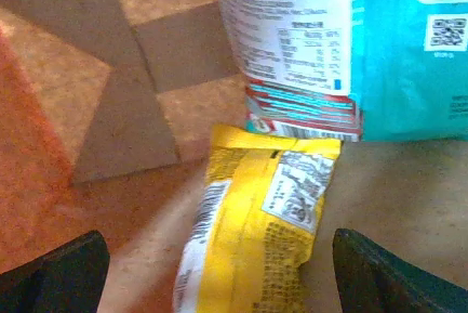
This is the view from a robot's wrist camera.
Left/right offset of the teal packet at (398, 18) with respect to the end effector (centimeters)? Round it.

6 right

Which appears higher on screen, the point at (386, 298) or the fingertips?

the fingertips

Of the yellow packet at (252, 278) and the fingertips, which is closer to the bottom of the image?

the yellow packet at (252, 278)

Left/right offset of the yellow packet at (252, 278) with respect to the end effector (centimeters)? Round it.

1 right

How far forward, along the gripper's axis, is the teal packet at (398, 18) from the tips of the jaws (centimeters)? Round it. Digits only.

4

